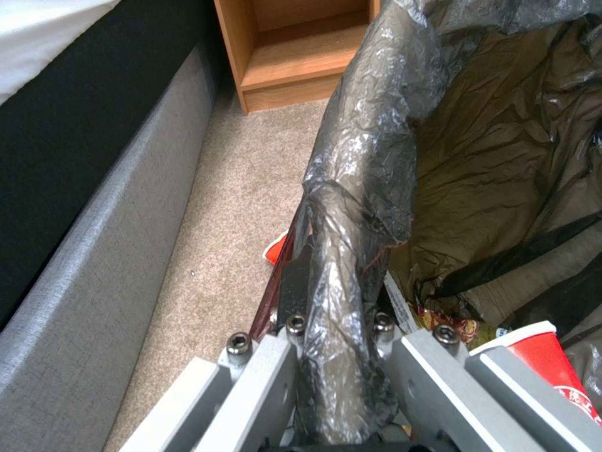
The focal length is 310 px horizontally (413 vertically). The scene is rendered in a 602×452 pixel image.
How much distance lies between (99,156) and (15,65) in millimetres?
125

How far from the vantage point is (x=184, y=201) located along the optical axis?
705 mm

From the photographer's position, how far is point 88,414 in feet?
1.462

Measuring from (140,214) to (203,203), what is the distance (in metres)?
0.196

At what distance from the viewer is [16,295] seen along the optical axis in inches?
15.52

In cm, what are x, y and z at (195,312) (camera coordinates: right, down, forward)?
(-19.5, 11.7, 56.8)

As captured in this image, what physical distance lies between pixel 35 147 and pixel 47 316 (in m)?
0.169

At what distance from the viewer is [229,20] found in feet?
2.695

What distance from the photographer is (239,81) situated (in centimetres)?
86.0

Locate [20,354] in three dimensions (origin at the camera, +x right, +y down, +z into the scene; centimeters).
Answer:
(-35.0, 11.8, 37.8)

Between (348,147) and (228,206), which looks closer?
(348,147)

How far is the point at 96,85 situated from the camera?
0.472m

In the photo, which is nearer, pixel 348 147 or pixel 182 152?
pixel 348 147

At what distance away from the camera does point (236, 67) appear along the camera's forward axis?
0.840 metres

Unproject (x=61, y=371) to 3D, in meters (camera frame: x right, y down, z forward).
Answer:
(-0.325, 0.146, 0.411)

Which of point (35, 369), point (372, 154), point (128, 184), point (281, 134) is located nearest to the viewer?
point (372, 154)

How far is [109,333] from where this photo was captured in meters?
0.475

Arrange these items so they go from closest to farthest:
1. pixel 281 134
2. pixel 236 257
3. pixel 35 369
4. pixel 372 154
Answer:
1. pixel 372 154
2. pixel 35 369
3. pixel 236 257
4. pixel 281 134

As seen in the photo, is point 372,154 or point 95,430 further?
point 95,430

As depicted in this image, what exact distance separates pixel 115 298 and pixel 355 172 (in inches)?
19.30

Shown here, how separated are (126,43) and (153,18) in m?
0.085

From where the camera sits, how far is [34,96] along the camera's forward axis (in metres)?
0.400

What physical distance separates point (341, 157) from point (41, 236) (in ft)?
1.542
